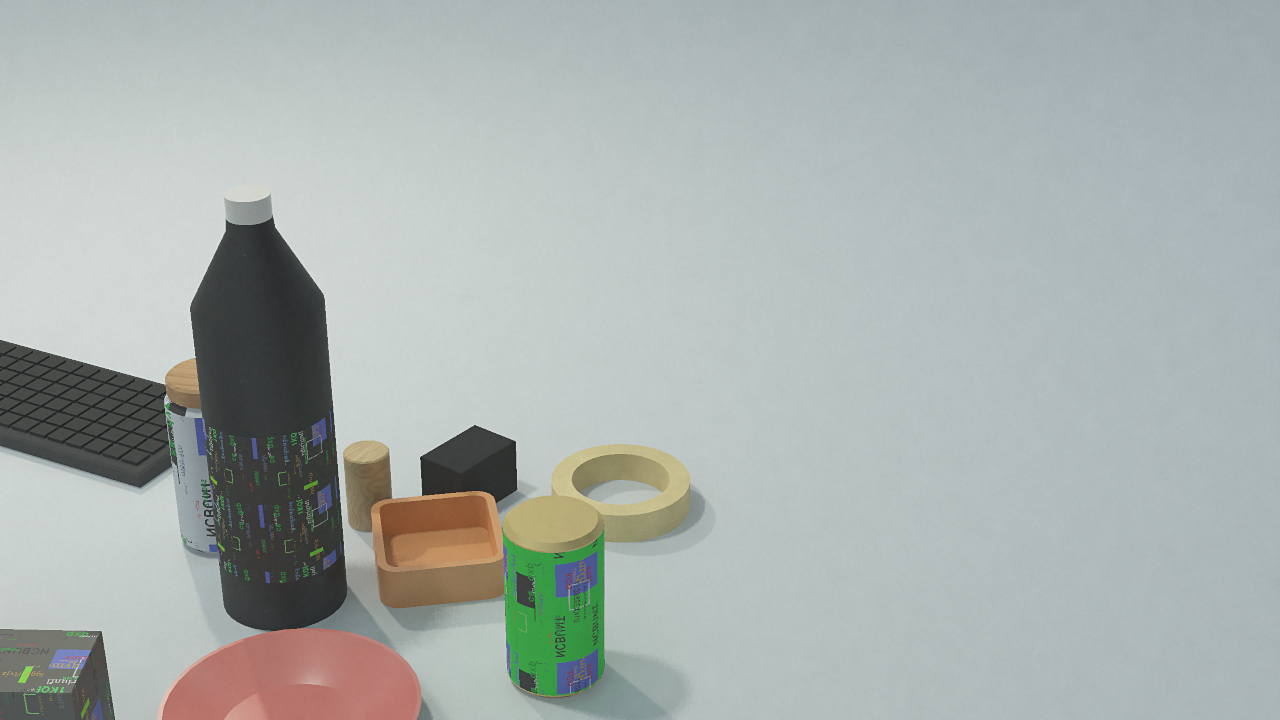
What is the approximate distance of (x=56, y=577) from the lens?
137.8 centimetres

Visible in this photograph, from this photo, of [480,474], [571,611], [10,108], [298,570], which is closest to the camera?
[571,611]

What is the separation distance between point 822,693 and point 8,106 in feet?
4.722

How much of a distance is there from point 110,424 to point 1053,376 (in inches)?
31.80

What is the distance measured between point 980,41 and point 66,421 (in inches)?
55.97

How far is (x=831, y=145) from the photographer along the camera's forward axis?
2172 mm

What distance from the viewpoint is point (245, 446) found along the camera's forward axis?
1253 millimetres

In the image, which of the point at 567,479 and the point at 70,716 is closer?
the point at 70,716

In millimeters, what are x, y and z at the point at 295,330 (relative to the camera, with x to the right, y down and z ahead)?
(-223, -19, 1226)

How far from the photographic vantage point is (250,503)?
127.3cm

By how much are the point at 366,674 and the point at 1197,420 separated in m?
0.754

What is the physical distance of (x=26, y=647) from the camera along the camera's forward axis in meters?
1.174

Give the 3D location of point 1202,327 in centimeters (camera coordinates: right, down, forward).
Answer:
(52.3, -3.0, 175.7)

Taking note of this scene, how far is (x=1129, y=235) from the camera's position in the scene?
1946 mm

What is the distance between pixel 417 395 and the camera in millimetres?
1629

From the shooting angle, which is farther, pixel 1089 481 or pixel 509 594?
pixel 1089 481

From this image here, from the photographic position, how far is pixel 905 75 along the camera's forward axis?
2.394 m
